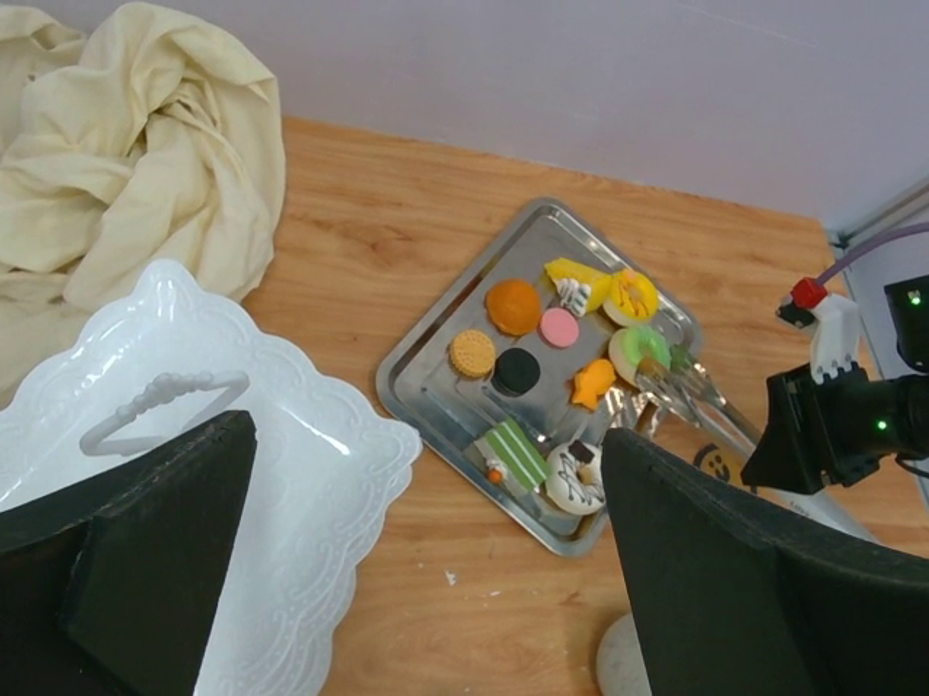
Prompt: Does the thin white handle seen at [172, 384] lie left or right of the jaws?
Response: Left

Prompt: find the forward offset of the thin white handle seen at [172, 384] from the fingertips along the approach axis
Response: Roughly 7.2 centimeters

